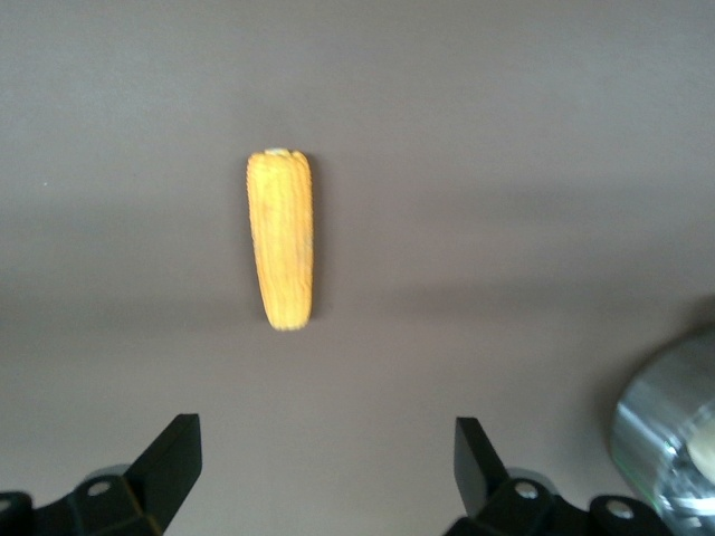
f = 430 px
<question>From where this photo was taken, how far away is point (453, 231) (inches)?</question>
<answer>15.4 in</answer>
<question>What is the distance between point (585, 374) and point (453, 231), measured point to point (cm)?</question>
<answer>20.8 cm</answer>
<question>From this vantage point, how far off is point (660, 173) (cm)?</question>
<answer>37.7 cm</answer>
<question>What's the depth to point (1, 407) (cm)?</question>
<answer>44.4 cm</answer>
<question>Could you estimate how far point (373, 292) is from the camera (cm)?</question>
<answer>40.9 cm</answer>
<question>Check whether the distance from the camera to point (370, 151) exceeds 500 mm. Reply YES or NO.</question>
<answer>NO</answer>
